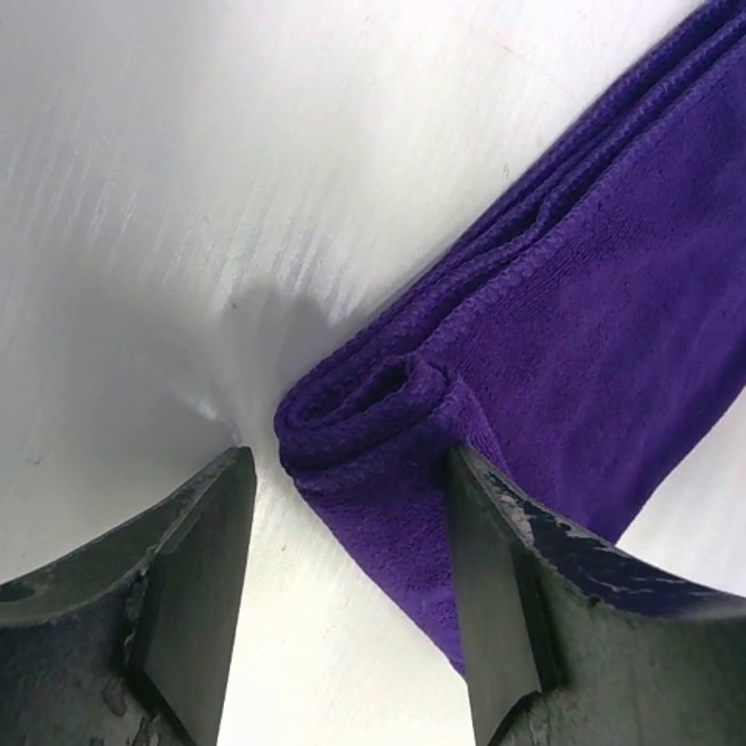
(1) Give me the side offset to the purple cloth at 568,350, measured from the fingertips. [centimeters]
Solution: It comes to 6.6 centimeters right.
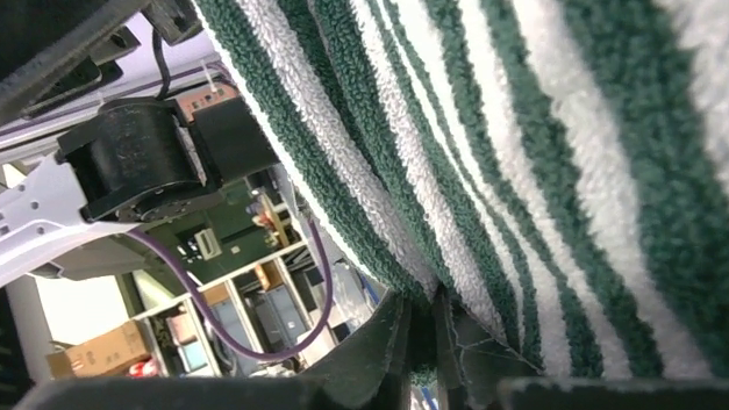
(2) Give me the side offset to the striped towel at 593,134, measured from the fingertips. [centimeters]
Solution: It comes to 2.6 centimeters right.
